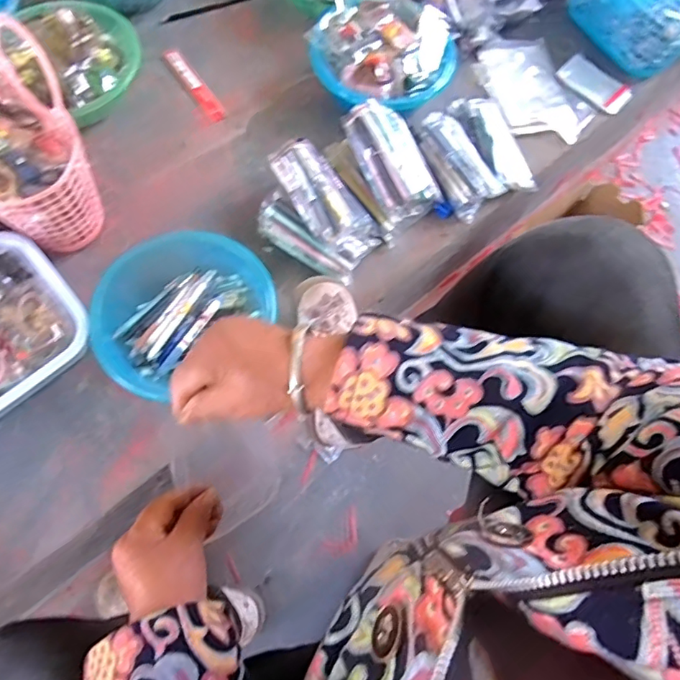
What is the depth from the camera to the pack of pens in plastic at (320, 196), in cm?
72.5
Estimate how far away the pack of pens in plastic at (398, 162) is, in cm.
74.9
